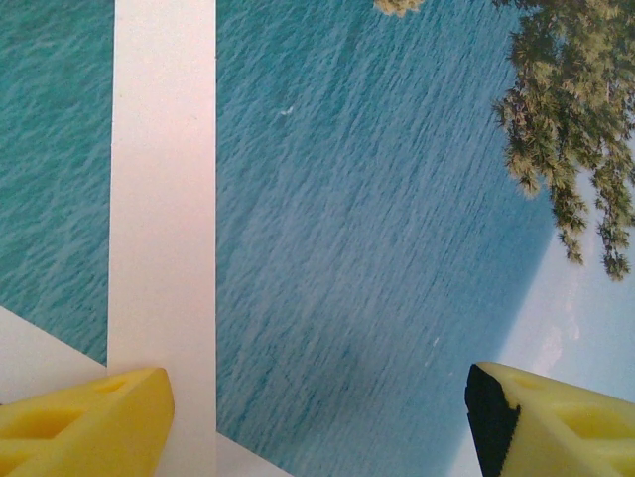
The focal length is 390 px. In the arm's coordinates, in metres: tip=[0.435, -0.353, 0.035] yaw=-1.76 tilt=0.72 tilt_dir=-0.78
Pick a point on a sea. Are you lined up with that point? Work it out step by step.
Sea: at (382, 245)
Going straight down, the gripper lands at: (293, 372)
Gap right in the image: about 0.030 m
Gap up in the image: about 0.036 m
Image right, in the arm's axes = (cos(yaw), sin(yaw)) = (cos(-1.76), sin(-1.76)) = (-0.188, -0.982)
Image up, in the arm's axes = (-sin(yaw), cos(yaw)) = (0.982, -0.188)
Move = gap right * image right + gap up * image up = 0.030 * (-0.188, -0.982) + 0.036 * (0.982, -0.188) = (0.030, -0.036) m
Target = tip + move = (0.435, -0.353) + (0.030, -0.036) = (0.465, -0.389) m
Distance to move = sqrt(0.030^2 + (-0.036)^2) = 0.047 m
Lined up (within 0.02 m)? 0.047 >= 0.02, so no
